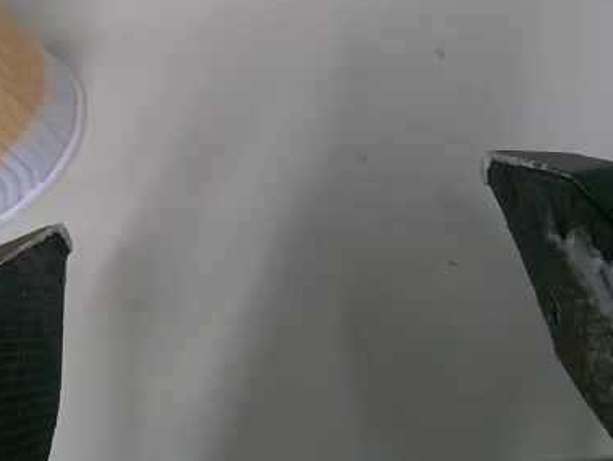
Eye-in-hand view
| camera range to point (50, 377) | 87 mm |
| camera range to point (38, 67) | 150 mm |
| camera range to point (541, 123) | 147 mm |
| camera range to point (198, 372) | 130 mm |
